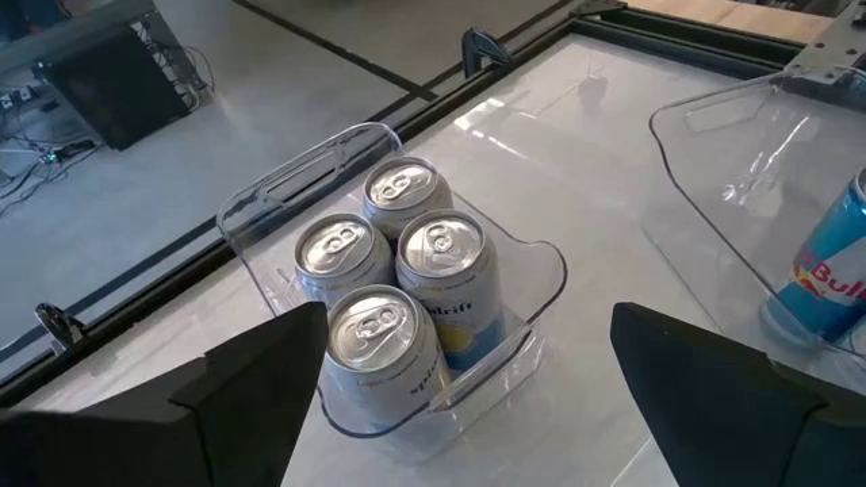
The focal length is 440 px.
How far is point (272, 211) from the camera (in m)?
0.494
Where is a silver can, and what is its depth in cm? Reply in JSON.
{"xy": [344, 261], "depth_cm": 28.4}
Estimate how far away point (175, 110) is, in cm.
255.9
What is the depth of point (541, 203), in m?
0.448
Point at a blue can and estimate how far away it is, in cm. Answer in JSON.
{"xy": [819, 309], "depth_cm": 29.7}
